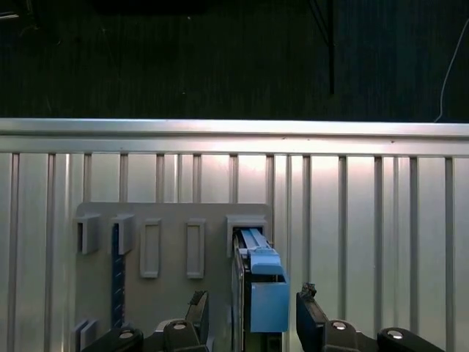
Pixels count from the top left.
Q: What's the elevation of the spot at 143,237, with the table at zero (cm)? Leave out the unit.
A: 1.6
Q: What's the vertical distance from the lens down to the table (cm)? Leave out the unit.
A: 31.4
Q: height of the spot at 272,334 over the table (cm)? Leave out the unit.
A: 15.3
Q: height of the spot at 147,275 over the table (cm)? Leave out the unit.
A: 1.8
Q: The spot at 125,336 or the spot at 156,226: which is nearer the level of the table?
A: spot at 156,226
